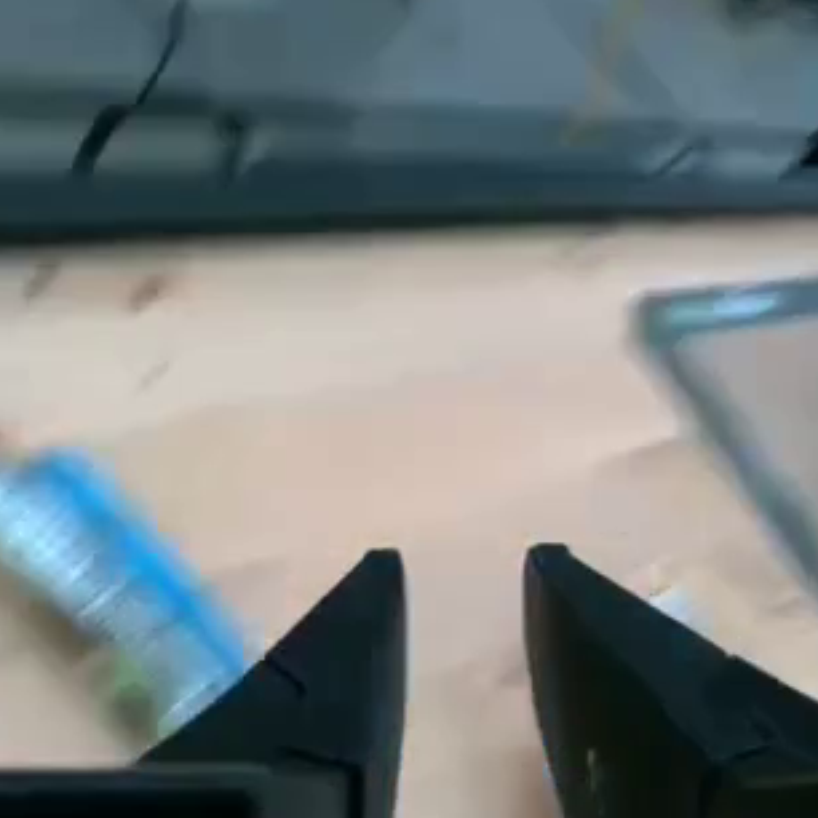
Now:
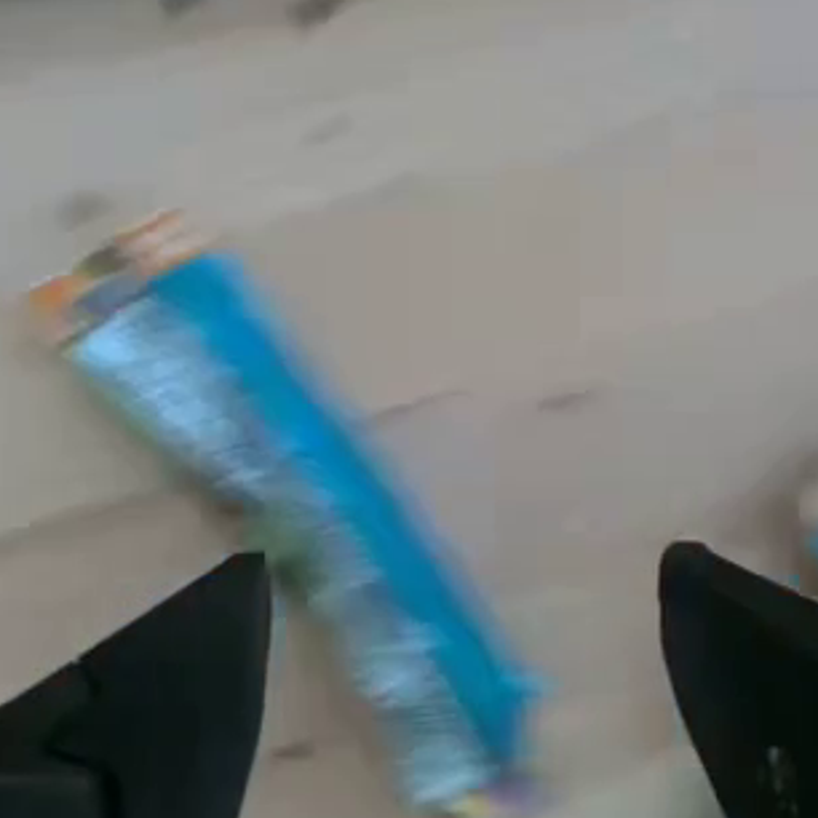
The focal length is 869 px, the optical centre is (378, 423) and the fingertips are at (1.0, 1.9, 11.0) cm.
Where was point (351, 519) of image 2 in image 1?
[191, 630]
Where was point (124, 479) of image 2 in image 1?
out of view
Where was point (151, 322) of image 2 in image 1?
[19, 481]
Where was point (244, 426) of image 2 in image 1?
[97, 558]
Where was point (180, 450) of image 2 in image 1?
[45, 585]
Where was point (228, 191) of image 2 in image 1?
[79, 405]
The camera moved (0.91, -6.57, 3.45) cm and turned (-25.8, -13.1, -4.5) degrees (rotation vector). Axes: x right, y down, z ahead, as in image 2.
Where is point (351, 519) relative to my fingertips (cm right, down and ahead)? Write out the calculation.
Same point in image 1: (191, 630)
Lens distortion: small
With the camera's turn undone = (191, 630) rotated by (25.8, 13.1, 4.5) degrees = (396, 223)
Shift in y = 223 - 519 = -296 px
Pixels from centre = 223 - 423 = -200 px
Depth = (focal length * move down - pixels from centre * move ahead) / shift = (869 * (-6.57) - (-200) * 3.45) / (-296) = (-5709.33 - (-690)) / (-296) = -5019.33 / (-296) = 17.0 cm
Right of the camera = (x - centre x) * depth / focal length = (351 - 378) * 17.0 / 869 = -0.5 cm
Down from the camera = (y - centre y) * depth / focal length = (519 - 423) * 17.0 / 869 = 1.9 cm
Offset = (right, down, depth) - fingertips = (-0.5, 1.9, 17.0) - (1.0, 1.9, 11.0) = (-1.5, 0.0, 6.0) cm
If I closed now, would that point be between the fingertips? no
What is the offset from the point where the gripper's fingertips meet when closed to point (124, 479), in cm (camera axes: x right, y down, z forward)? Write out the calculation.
Same point in image 1: out of view, so can't triangulate
Depth ~ 18.0 cm
Right of the camera = (x - centre x) * depth / focal length = (124 - 378) * 18.0 / 869 = -5.3 cm
Down from the camera = (y - centre y) * depth / focal length = (479 - 423) * 18.0 / 869 = 1.2 cm
Offset = (right, down, depth) - fingertips = (-5.3, 1.2, 18.0) - (1.0, 1.9, 11.0) = (-6.3, -0.7, 7.0) cm
If I closed now, would that point be between the fingertips? no
